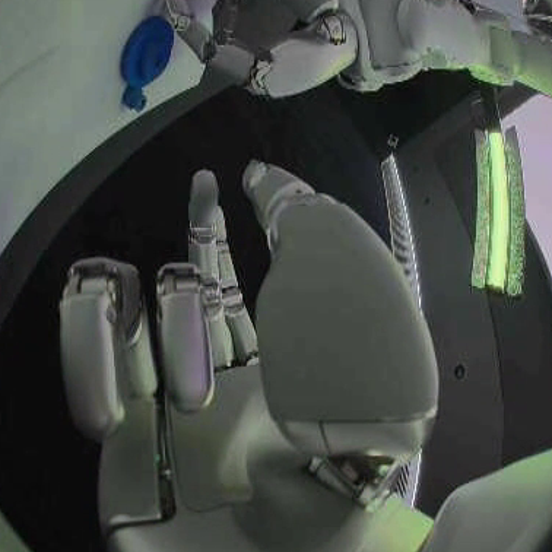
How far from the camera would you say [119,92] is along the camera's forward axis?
0.383 ft

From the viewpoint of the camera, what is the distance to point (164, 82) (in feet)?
0.56

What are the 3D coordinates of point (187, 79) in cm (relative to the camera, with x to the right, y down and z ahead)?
(-13.3, -23.6, 21.5)

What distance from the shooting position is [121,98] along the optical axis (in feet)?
0.41

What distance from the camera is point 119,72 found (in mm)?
99

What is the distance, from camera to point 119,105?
0.13m

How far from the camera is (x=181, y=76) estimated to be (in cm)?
19.6

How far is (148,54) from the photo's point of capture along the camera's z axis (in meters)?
0.10

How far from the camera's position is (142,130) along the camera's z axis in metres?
0.21

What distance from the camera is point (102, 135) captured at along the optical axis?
0.13 metres
